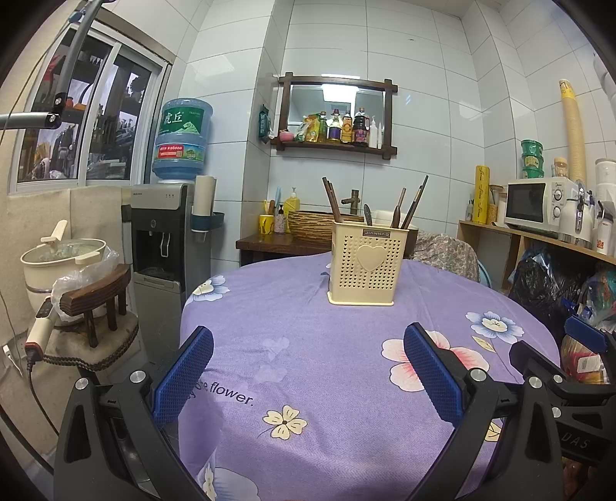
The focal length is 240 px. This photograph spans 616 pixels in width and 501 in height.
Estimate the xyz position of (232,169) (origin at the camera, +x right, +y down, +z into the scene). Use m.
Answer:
(-0.368, -0.430, 1.045)

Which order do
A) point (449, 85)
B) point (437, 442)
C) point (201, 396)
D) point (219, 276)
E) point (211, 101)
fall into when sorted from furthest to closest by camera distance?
point (449, 85), point (211, 101), point (219, 276), point (201, 396), point (437, 442)

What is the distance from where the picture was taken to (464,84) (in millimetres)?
1097

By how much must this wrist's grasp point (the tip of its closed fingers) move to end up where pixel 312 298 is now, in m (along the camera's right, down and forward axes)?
(0.008, 0.044, 0.329)

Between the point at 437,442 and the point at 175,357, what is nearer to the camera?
the point at 175,357

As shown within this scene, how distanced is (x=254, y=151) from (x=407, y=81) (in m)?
1.160

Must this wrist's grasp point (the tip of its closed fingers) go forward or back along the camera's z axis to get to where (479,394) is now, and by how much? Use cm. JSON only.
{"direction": "back", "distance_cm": 7.9}

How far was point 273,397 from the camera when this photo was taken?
20.6cm

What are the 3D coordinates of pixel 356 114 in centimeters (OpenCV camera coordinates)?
(28.4, -86.3, 120.8)

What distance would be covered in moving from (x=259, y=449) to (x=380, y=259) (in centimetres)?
36.4

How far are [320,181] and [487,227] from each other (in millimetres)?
1026

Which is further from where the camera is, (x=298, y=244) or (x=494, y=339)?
(x=298, y=244)

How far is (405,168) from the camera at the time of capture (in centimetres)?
132.4

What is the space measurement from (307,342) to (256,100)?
1.187m

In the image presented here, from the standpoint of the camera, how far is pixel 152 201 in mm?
814

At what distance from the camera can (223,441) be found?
148 millimetres

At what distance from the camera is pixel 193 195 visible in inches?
34.32

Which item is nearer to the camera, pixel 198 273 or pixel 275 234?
pixel 198 273

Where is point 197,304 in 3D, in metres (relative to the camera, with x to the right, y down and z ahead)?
(-0.200, 0.082, 0.387)

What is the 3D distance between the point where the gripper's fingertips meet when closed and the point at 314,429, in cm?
12.2

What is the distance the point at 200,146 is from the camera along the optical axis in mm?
901

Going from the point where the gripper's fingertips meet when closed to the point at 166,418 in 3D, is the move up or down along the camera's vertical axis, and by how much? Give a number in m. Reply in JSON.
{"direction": "down", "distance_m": 0.017}

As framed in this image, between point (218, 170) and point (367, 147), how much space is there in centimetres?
83.7

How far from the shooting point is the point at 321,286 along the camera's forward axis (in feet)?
1.717

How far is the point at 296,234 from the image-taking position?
1124mm

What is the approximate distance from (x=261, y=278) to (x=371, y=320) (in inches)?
10.93

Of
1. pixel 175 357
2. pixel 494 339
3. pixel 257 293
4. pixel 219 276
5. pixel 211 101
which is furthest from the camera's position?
pixel 211 101
